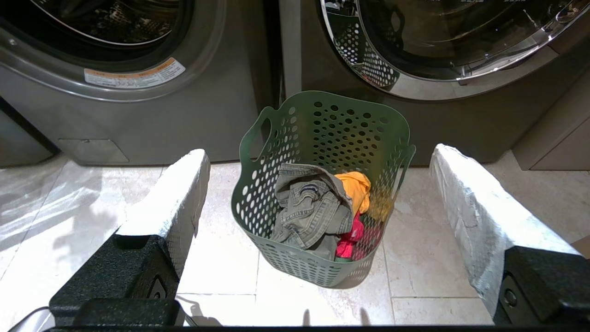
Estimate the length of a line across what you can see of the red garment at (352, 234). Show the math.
Real size ≈ 11.2 cm
Endpoints: (340, 257), (360, 220)
Size in pixels = √((360 − 340)² + (257 − 220)²) = 42 px
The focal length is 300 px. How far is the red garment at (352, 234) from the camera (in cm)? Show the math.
Distance = focal length × real size / size in pixels = 300 × 11.2 / 42 = 80.0 cm
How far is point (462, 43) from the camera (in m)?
0.610
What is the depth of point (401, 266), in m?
0.778
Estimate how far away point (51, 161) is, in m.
0.991
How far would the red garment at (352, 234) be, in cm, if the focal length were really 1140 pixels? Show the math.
Distance = focal length × real size / size in pixels = 1140 × 11.2 / 42 = 304.0 cm
